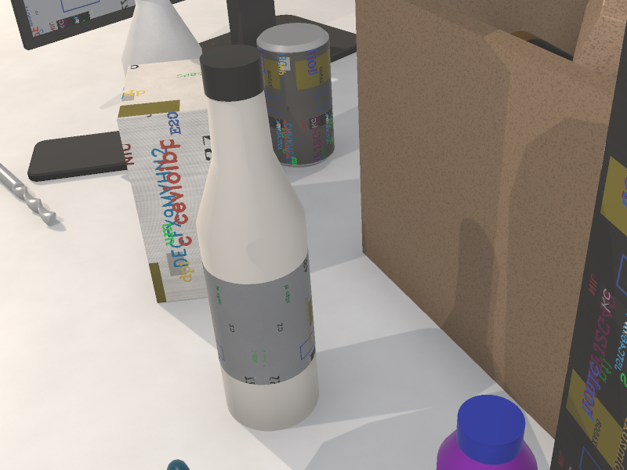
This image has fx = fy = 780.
Report the depth value at the box at 168,169. I need it in cm. Just the number.
Answer:
52.9
Report the depth value at the bottle at 255,252. I need it in cm. Just the number.
Answer:
40.5
Report the depth value at the can at 298,92. I need it in cm. Just the number.
Answer:
70.4
Report the depth value at the surface at 172,117. I need it in cm. Just the number.
Answer:
50.9
Report the depth value at the surface at 248,59. I need it in cm. Just the number.
Answer:
37.0
Report the depth value at the surface at 258,79. I need it in cm. Just the number.
Answer:
37.5
what depth is the surface at 284,337 at
I need it in cm. Just the number.
Answer:
44.3
